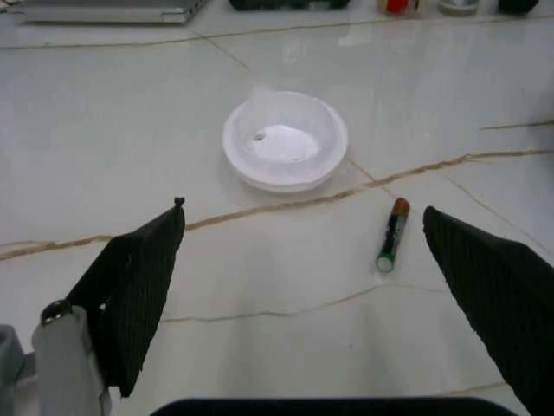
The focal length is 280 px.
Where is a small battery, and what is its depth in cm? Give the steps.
Position in the image: (390, 235)
Endpoints: (382, 272), (403, 197)
Size in pixels = sqrt((403 - 382)**2 + (272 - 197)**2) = 78 px
True size ~ 4.7 cm
Depth = focal length * true size / size in pixels = 280 * 4.7 / 78 = 16.9 cm
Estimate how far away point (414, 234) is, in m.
0.181
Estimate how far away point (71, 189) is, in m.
0.221
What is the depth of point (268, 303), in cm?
15.7
